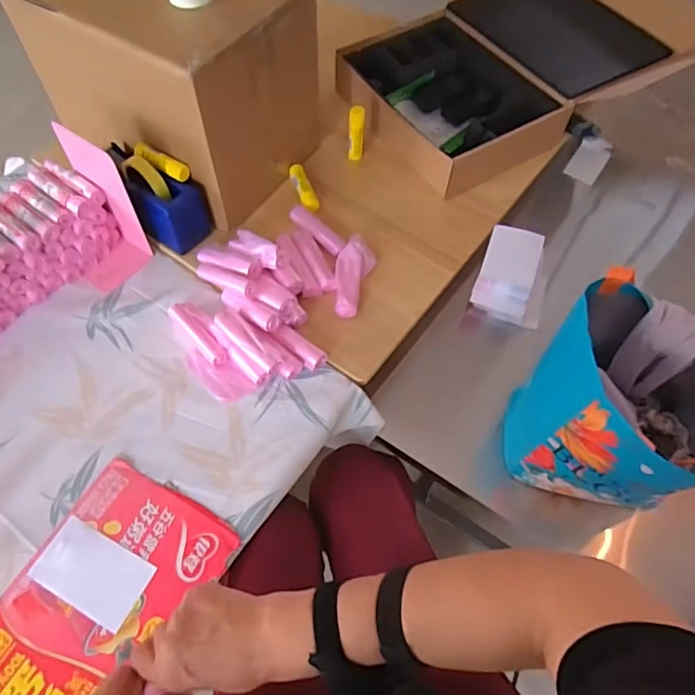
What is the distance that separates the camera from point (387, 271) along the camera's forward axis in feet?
2.832

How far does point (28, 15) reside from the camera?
759mm

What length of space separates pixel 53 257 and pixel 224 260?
266mm

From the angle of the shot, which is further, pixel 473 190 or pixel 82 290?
pixel 473 190

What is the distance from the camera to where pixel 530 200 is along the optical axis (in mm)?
1078

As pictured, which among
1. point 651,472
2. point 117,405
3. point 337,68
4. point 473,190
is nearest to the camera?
point 651,472

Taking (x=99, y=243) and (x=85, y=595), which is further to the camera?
(x=99, y=243)

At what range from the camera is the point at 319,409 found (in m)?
0.743

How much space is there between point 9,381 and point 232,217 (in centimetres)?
42.9

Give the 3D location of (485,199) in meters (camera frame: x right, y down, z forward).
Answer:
(0.239, -0.260, 0.958)

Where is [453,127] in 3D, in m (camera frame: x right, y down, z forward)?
(0.198, -0.414, 1.023)

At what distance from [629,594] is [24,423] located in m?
0.734

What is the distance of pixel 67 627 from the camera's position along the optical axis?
59.3 centimetres

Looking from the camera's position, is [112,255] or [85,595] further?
[112,255]

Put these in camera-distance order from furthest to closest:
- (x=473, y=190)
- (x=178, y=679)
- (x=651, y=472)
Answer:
(x=473, y=190), (x=651, y=472), (x=178, y=679)

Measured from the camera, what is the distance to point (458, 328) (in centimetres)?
93.4

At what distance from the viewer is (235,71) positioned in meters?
0.714

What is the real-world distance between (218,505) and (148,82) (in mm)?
580

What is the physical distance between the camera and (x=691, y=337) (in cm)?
63.7

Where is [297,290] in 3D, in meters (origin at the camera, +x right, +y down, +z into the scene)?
(-0.078, -0.086, 0.809)

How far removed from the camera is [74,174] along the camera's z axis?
811 mm

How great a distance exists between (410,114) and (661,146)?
1.343 meters

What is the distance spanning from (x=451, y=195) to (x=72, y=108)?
2.145ft
